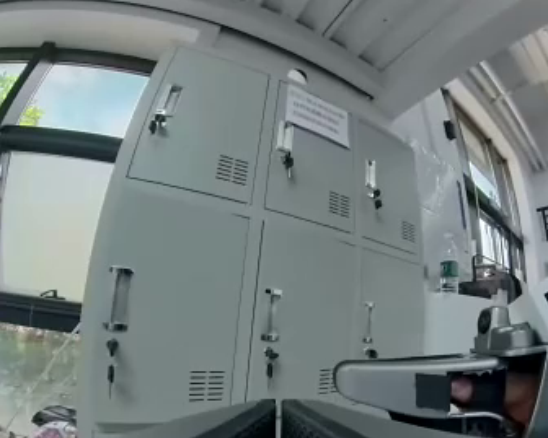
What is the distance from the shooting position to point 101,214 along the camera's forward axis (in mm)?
400

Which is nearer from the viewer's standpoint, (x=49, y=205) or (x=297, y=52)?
(x=49, y=205)

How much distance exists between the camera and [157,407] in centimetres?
32.1

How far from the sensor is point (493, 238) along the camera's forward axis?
310.9cm

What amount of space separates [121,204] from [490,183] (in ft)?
17.329

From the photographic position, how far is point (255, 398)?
403 millimetres

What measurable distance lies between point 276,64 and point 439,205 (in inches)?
47.95

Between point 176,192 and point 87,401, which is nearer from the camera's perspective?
point 87,401

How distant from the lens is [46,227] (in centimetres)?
97.4

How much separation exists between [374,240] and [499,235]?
4.297 meters

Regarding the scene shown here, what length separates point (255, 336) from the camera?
448mm

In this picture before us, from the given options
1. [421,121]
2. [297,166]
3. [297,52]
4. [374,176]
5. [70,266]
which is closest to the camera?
[297,166]

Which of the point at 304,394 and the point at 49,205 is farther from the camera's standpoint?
the point at 49,205

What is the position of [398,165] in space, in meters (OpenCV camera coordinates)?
(0.436, -0.204, 0.844)

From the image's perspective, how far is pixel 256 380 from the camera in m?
0.417

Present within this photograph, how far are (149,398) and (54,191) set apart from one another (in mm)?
1227

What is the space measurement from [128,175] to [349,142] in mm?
610

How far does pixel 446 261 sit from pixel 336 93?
4.289 ft

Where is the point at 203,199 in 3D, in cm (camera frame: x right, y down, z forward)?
(-14.2, -4.2, 49.8)

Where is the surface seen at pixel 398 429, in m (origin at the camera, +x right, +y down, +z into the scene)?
(0.043, 0.068, 0.058)

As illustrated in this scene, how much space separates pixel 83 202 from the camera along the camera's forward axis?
1079 millimetres

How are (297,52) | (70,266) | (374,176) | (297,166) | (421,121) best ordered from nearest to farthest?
(297,166) < (374,176) < (70,266) < (297,52) < (421,121)

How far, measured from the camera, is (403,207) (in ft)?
2.578
